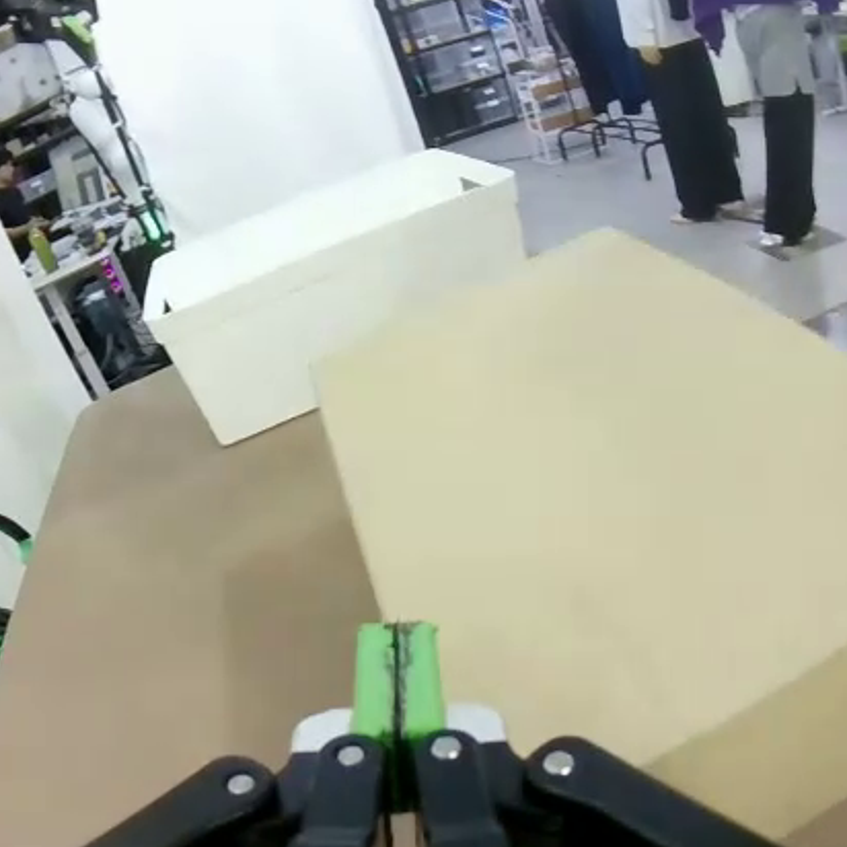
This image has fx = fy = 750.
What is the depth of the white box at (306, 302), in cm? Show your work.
Actual size ≈ 31.4 cm
Edges: (174, 359), (516, 213)
Apparent size = √((516 - 174)² + (359 - 213)²) = 372 px
Depth = focal length × actual size / apparent size = 750 × 31.4 / 372 = 63.3 cm
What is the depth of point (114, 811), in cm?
35.6
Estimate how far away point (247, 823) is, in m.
0.087
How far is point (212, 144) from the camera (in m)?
1.758
